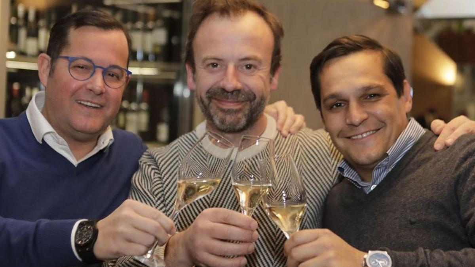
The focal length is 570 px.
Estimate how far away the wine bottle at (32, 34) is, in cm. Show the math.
Edges: (32, 7), (32, 55)
True span: about 29.2 cm
Span in pixels = 55 - 7 = 48 px
Distance from the camera = focal length * true span / span in pixels = 570 * 29.2 / 48 = 346.8 cm
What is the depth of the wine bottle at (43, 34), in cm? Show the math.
Edges: (42, 12), (42, 51)
True span: about 24.5 cm
Span in pixels = 51 - 12 = 39 px
Distance from the camera = focal length * true span / span in pixels = 570 * 24.5 / 39 = 358.1 cm
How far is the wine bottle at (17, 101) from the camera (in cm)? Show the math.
Edges: (14, 82), (17, 115)
True span: about 19.5 cm
Span in pixels = sqrt((17 - 14)^2 + (115 - 82)^2) = 33 px
Distance from the camera = focal length * true span / span in pixels = 570 * 19.5 / 33 = 336.8 cm
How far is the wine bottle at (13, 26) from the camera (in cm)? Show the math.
Edges: (13, 2), (12, 50)
True span: about 28.4 cm
Span in pixels = sqrt((13 - 12)^2 + (50 - 2)^2) = 48 px
Distance from the camera = focal length * true span / span in pixels = 570 * 28.4 / 48 = 337.2 cm
